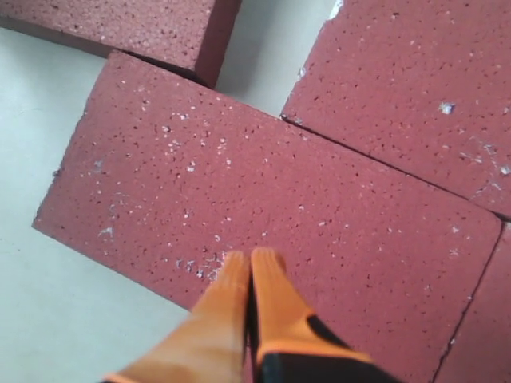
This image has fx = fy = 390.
Align with the brick seen at (x=178, y=175): left or right? Use a full sentence.
Answer: To grasp the brick seen at (x=178, y=175), the jaws have to slide left.
Forward gap along the tool axis between gripper tips and the brick seen at (x=178, y=175), in millimetres? Use a full sentence.
Answer: Moving straight along its axis, the tool tip reaches the level of the brick seen at (x=178, y=175) after 112 mm.
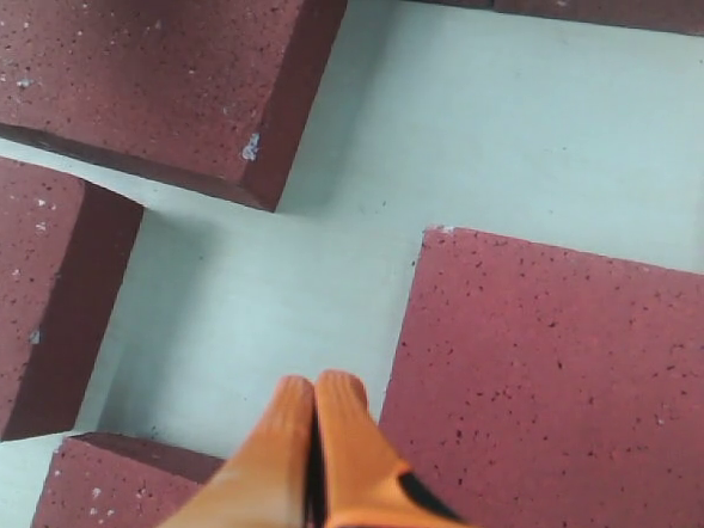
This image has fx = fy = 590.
Align with the brick seen at (x=36, y=241): left or right? Use a full sentence.
Answer: To grasp the brick seen at (x=36, y=241), the jaws have to slide left.
Forward gap along the tool axis between gripper tips and the brick seen at (x=36, y=241), in millimetres? Use a full sentence.
Answer: Moving straight along its axis, the tool tip reaches the level of the brick seen at (x=36, y=241) after 154 mm.
